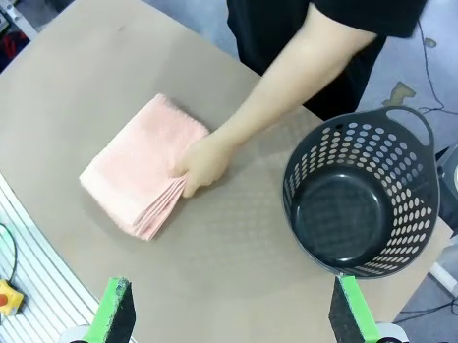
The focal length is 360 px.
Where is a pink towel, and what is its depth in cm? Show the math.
Pixel: (130, 181)
Edge pixels: (109, 215), (186, 114)
Apparent size = sqrt((186 - 109)^2 + (215 - 114)^2) = 127 px
Real size: about 25.6 cm
Distance = focal length * real size / apparent size = 360 * 25.6 / 127 = 72.6 cm
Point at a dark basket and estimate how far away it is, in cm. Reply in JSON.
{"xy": [361, 182], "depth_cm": 67.2}
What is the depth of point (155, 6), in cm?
202.6
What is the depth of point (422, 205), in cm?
51.3
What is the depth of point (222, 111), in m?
0.766
